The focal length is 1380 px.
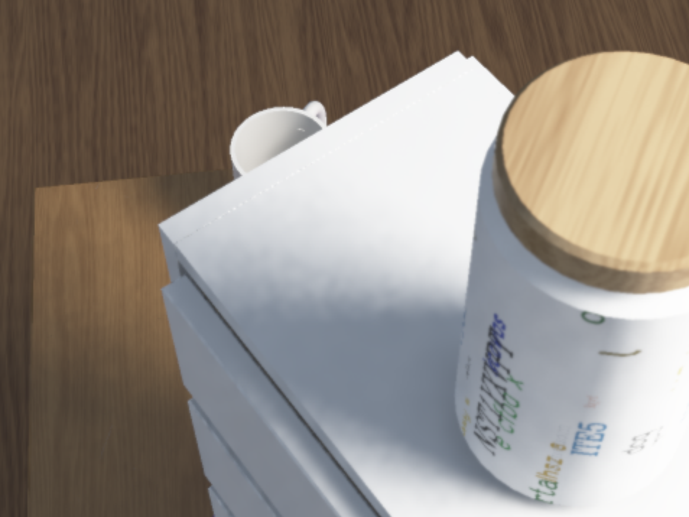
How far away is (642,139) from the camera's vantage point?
1.233 ft

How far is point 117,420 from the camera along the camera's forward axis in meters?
0.947

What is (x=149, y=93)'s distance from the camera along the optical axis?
7.546 ft

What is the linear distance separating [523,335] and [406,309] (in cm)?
13.0

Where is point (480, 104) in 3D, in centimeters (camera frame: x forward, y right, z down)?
(57.9, 5.7, -6.4)

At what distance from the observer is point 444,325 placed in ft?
1.709

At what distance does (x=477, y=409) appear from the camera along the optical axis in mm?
460

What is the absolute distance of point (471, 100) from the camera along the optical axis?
0.580m

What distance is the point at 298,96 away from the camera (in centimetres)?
229.2

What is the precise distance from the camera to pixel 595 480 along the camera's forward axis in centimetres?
45.6

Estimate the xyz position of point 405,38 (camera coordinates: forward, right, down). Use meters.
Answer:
(2.359, 0.104, -0.377)

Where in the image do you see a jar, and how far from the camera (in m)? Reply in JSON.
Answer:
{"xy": [605, 270], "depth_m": 0.358}
